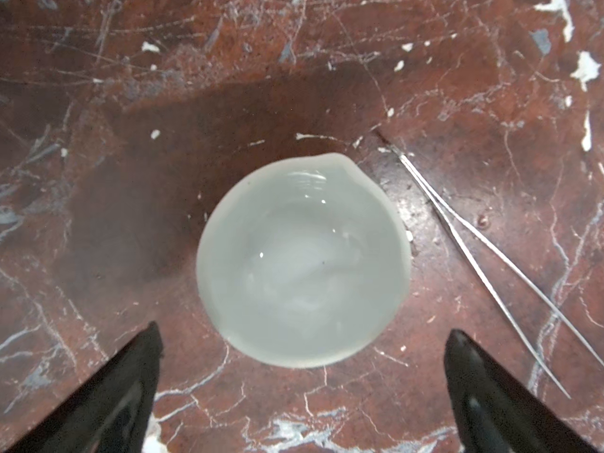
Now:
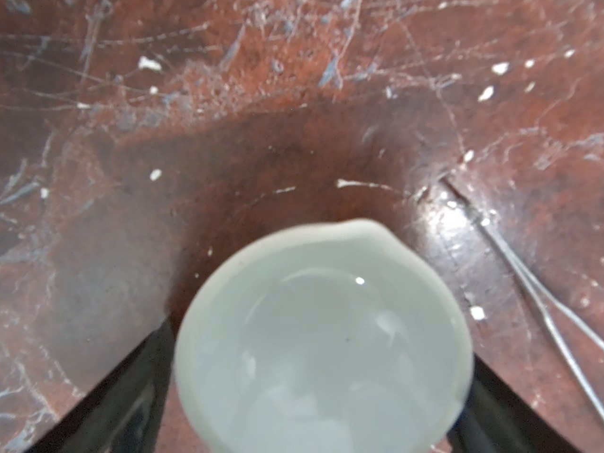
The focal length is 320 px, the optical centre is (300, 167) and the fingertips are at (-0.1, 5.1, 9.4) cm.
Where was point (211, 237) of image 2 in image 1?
[200, 184]
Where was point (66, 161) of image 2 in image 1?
[83, 125]
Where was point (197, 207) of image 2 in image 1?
[188, 159]
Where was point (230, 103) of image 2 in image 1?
[212, 76]
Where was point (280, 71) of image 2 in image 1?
[250, 52]
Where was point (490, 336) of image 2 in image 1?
[418, 254]
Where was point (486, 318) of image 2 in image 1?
[414, 239]
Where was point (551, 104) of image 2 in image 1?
[445, 72]
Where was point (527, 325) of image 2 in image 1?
[445, 244]
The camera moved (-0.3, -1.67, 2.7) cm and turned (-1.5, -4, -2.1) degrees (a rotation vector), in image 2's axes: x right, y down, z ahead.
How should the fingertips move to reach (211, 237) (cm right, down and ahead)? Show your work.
Same point in image 1: (200, 184)
Lens distortion: small
With the camera's turn undone = (200, 184) rotated by (1.5, 4, 2.1) degrees = (224, 172)
Parallax in y = 172 - 237 = -65 px
Pixels from centre = 172 - 167 = 5 px
Depth = (focal length * move down - pixels from centre * move ahead) / parallax = (320 * (-1.67) - 5 * 2.7) / (-65) = (-534.4 - 13.5) / (-65) = -547.9 / (-65) = 8.4 cm
Right of the camera ≈ -2.4 cm
Down from the camera ≈ 1.7 cm
From the fingertips = (right, down, depth) - fingertips = (-2.4, 1.7, 8.4) - (-0.1, 5.1, 9.4) = (-2.3, -3.4, -1.0) cm
Would closing now pinch that exact spot? no
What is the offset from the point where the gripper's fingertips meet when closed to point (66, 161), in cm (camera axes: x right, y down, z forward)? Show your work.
Same point in image 1: (83, 125)
Lens distortion: small
With the camera's turn undone = (83, 125) rotated by (1.5, 4, 2.1) degrees = (115, 111)
Parallax in y = 111 - 161 = -50 px
Pixels from centre = 111 - 167 = -56 px
Depth = (focal length * move down - pixels from centre * move ahead) / parallax = (320 * (-1.67) - (-56) * 2.7) / (-50) = (-534.4 - (-151.2)) / (-50) = -383.2 / (-50) = 7.7 cm
Right of the camera = (x - centre x) * depth / focal length = (66 - 300) * 7.7 / 320 = -5.6 cm
Down from the camera = (y - centre y) * depth / focal length = (161 - 167) * 7.7 / 320 = -0.1 cm
From the fingertips = (right, down, depth) - fingertips = (-5.6, -0.1, 7.7) - (-0.1, 5.1, 9.4) = (-5.5, -5.2, -1.7) cm
Would closing now pinch that exact spot? no
